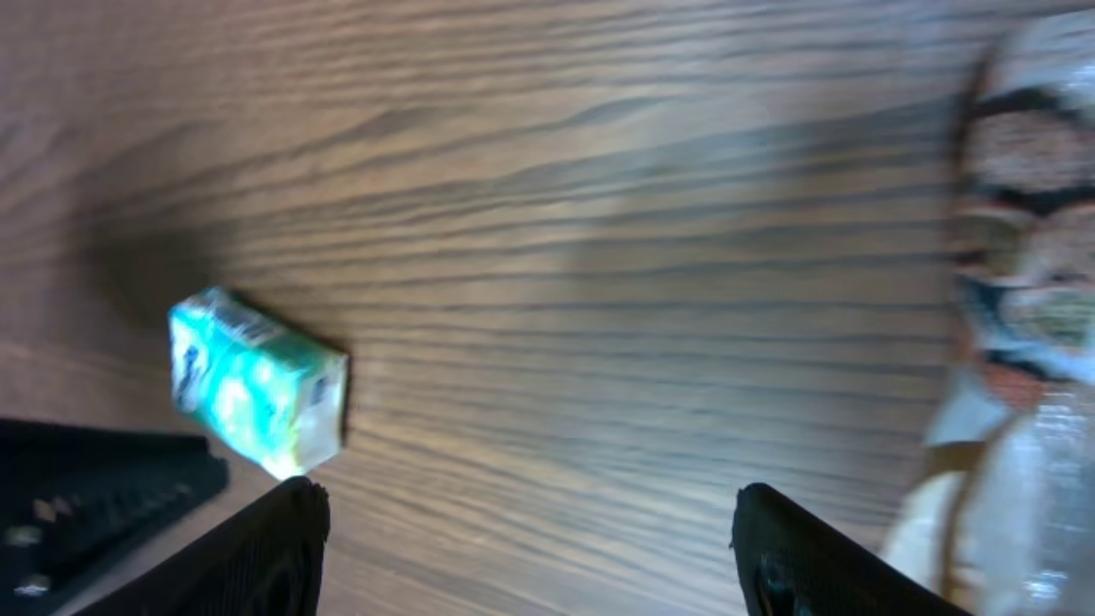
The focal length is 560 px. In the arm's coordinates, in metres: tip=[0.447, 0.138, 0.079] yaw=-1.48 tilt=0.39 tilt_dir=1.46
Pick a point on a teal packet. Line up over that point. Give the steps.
Teal packet: pixel (257, 377)
Going straight down, the gripper lands at: (647, 334)
Error right in the picture: about -0.138 m
Error up in the picture: about -0.031 m
Picture right, in the arm's axes = (cos(yaw), sin(yaw)) = (cos(-1.48), sin(-1.48)) = (0.091, -0.996)
Picture up, in the arm's axes = (-sin(yaw), cos(yaw)) = (0.996, 0.091)
Move = error right * picture right + error up * picture up = -0.138 * (0.091, -0.996) + (-0.031) * (0.996, 0.091) = (-0.043, 0.135) m
Goal = tip + move = (0.447, 0.138) + (-0.043, 0.135) = (0.404, 0.273) m
Length of the move = sqrt((-0.043)^2 + 0.135^2) = 0.142 m
Lined up already (within 0.02 m)? 0.142 >= 0.02, so no
